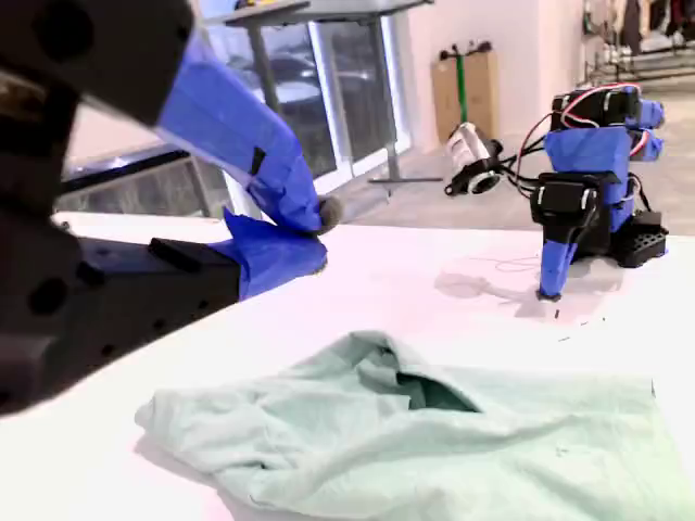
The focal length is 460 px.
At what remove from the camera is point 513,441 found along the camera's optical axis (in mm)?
159

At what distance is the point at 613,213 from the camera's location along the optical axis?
0.239 meters

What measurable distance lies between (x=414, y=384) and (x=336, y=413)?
1.31 inches

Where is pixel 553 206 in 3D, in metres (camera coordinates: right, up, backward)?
(0.082, 0.022, -0.213)

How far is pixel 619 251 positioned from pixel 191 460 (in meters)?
0.229

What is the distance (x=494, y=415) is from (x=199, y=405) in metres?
0.118

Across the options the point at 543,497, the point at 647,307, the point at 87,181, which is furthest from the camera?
the point at 87,181

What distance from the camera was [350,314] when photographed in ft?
0.868

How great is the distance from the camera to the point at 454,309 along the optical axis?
24.7 cm

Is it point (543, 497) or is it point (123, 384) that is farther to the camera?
point (123, 384)

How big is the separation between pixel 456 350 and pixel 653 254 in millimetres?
122

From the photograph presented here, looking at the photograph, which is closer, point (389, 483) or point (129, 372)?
point (389, 483)

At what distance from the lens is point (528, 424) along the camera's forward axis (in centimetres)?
16.0

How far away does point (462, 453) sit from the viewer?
0.521 feet

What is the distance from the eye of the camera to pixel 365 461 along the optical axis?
0.514ft

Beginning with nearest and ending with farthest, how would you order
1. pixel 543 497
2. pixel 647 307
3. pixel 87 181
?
1. pixel 543 497
2. pixel 647 307
3. pixel 87 181

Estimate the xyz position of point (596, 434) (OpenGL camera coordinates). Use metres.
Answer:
(0.072, -0.065, -0.154)

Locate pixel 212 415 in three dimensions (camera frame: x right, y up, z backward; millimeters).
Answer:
(-65, -73, -193)

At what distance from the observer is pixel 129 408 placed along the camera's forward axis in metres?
0.229

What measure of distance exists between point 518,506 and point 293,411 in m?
0.090

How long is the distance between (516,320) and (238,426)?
135 mm

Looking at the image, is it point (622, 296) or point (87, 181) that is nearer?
point (622, 296)

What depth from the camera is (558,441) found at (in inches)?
6.14
